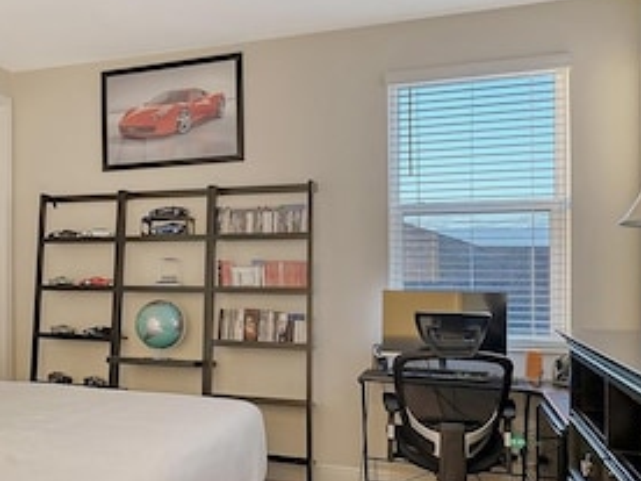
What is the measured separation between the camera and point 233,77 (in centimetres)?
425

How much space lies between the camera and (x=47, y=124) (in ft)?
14.6

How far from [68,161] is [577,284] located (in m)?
3.23

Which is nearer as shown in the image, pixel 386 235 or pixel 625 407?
pixel 625 407

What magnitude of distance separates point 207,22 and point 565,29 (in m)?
1.93

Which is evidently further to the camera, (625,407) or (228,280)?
(228,280)

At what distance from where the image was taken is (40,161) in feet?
14.6

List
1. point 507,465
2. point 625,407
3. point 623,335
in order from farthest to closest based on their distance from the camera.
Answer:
point 507,465
point 623,335
point 625,407

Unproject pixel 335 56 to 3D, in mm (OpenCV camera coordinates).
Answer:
(53, -1097, 4194)

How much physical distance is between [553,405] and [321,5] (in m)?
2.36

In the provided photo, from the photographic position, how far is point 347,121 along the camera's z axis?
13.6 feet

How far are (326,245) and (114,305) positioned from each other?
1400 mm

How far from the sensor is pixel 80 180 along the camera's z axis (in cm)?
440

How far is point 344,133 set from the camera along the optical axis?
4.15 meters

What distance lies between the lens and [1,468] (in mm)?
1680

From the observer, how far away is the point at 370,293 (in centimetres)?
406

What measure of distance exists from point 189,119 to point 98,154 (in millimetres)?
696

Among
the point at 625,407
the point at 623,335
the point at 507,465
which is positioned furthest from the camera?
the point at 507,465

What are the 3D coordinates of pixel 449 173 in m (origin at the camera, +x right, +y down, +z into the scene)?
(0.70, -0.38, 4.13)

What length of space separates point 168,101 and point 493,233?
215cm

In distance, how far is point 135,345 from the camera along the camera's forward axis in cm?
424

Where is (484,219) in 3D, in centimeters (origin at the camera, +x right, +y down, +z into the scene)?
(89, -10, 410)
